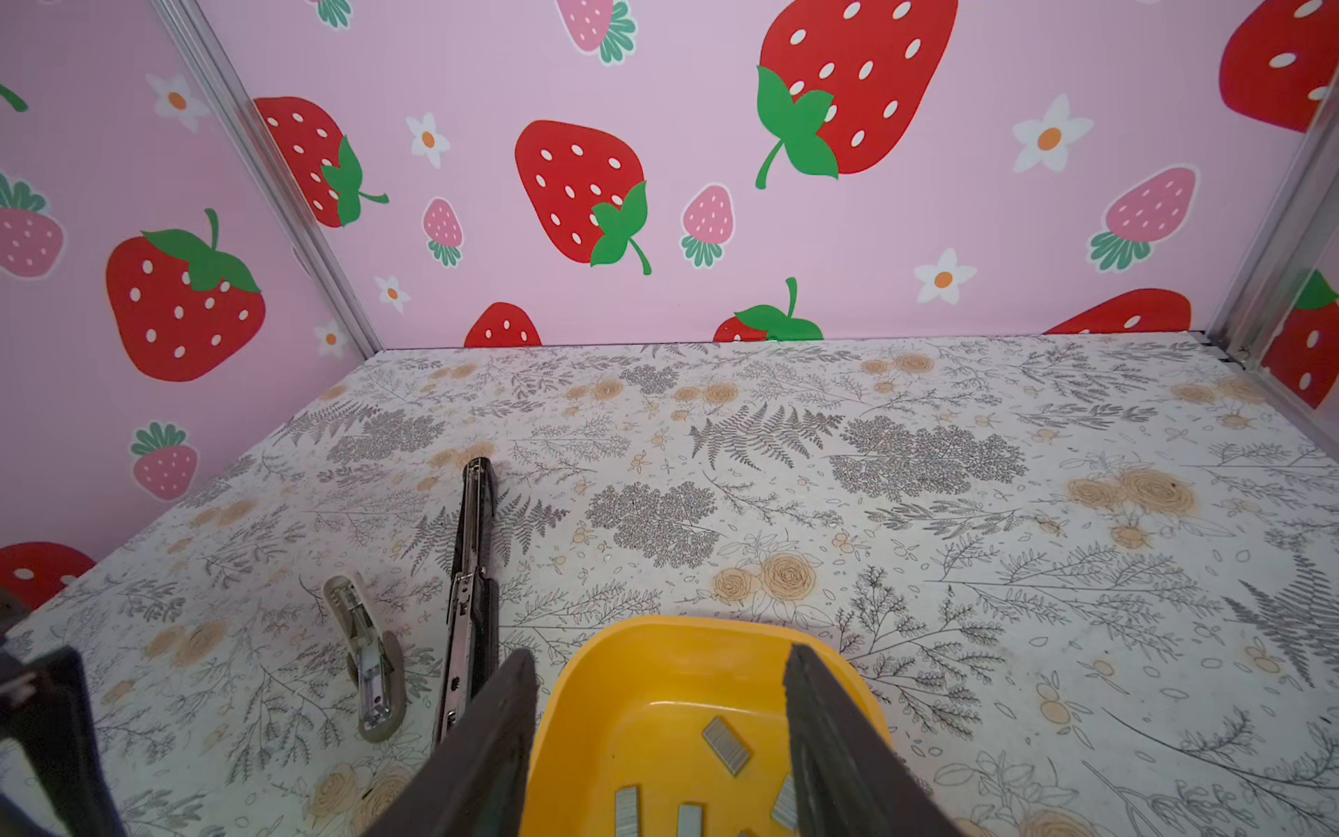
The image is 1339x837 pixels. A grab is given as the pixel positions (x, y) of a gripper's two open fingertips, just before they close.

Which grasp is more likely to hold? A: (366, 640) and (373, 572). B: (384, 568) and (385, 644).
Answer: A

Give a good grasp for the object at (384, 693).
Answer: [[341, 723], [426, 678]]

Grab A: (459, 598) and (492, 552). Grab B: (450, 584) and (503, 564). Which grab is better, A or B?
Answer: B

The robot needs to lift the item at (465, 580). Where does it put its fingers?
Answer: [[442, 589], [510, 564]]

